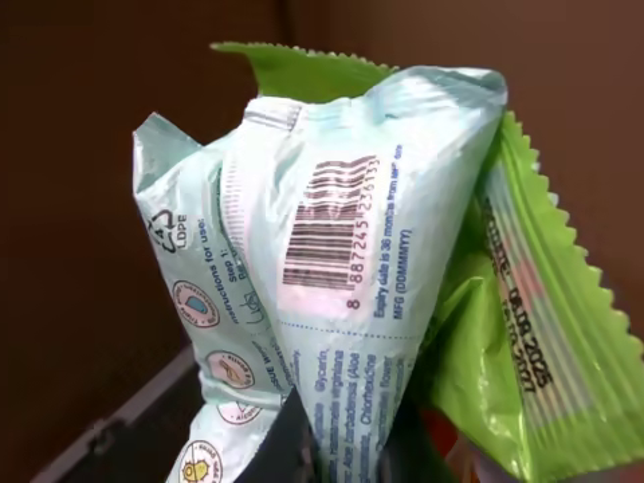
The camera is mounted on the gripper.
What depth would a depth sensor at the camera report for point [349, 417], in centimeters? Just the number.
7.1

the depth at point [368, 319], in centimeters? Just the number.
7.1

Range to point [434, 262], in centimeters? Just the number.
7.3

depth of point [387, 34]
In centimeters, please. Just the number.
54.4

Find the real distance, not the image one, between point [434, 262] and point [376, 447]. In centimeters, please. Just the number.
3.2

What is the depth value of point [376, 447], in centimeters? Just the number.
7.0

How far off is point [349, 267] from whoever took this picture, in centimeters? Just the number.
7.2

